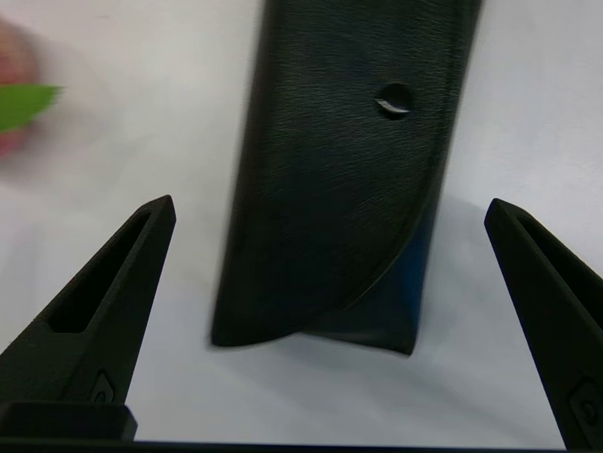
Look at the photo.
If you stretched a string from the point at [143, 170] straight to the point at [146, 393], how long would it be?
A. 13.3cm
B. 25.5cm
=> A. 13.3cm
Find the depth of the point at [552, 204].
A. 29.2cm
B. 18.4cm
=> B. 18.4cm
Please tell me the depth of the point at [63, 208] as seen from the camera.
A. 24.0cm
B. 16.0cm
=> A. 24.0cm
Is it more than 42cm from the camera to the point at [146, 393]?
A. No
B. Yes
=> A. No
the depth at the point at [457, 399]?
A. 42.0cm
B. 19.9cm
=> B. 19.9cm
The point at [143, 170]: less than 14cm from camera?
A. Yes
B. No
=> B. No
